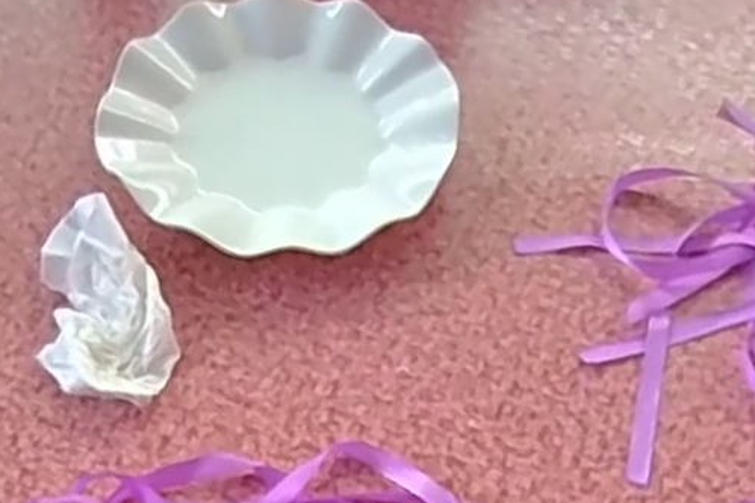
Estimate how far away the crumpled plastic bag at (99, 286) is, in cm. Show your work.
Edges: (102, 193), (102, 397)
Real size ≈ 9.6 cm
Size in the image = 397 - 193 = 204 px
Focal length ≈ 1000 px
Distance from the camera = focal length × real size / size in the image = 1000 × 9.6 / 204 = 47.1 cm
